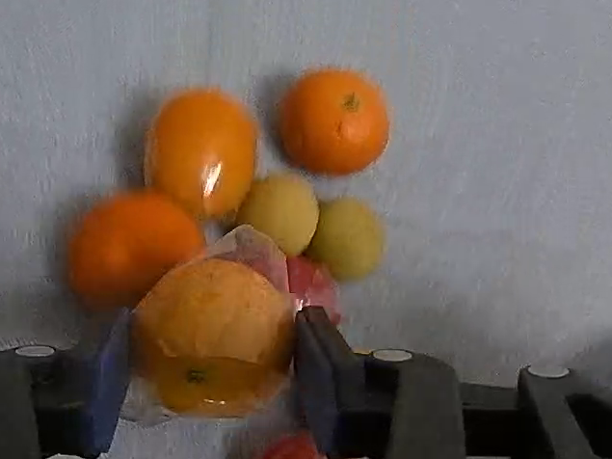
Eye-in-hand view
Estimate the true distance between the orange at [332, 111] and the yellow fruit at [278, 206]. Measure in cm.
4.1
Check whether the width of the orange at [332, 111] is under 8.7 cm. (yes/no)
yes
